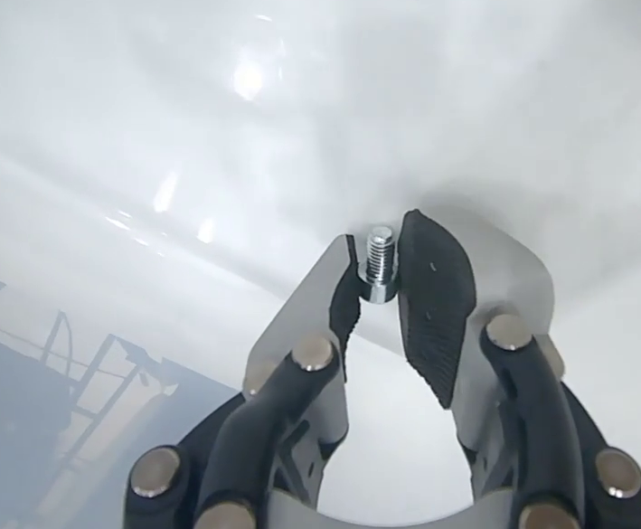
**Estimate the distance between the camera and the spot at (137, 302).**
0.208 m or so.

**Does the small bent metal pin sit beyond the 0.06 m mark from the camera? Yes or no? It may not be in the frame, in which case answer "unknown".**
unknown

**Is the separation between the spot at (565, 446) and the camera under 0.03 m? Yes or no?**
no

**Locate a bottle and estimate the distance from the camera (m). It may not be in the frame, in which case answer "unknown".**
unknown

**Is there a small bolt in this image? Yes or no?**
yes

